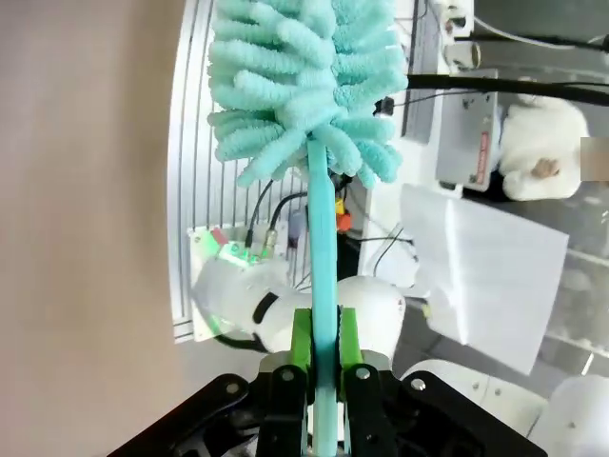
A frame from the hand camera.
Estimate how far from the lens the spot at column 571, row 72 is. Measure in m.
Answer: 1.573 meters
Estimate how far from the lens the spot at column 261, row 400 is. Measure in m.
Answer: 0.096 meters
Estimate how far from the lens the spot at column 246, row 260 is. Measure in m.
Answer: 0.648 meters
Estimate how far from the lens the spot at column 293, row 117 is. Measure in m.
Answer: 0.112 meters
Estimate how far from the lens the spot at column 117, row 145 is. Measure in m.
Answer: 0.375 meters
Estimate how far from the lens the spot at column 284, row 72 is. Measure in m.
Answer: 0.112 meters
